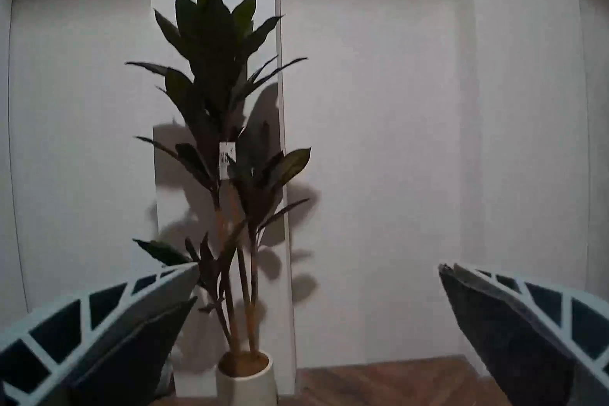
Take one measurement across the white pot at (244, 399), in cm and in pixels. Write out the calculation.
Actual span: about 21.7 cm
Edge pixels: (217, 398), (276, 389)
Span in pixels = sqrt((276 - 217)^2 + (398 - 389)^2) = 60 px
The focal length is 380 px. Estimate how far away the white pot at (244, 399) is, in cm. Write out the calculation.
Depth = focal length * actual span / span in pixels = 380 * 21.7 / 60 = 137.4 cm
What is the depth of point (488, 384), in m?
1.44
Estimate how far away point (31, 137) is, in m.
1.55
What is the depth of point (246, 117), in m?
1.43
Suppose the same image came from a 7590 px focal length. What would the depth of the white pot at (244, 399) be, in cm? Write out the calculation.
Depth = focal length * actual span / span in pixels = 7590 * 21.7 / 60 = 2745.1 cm
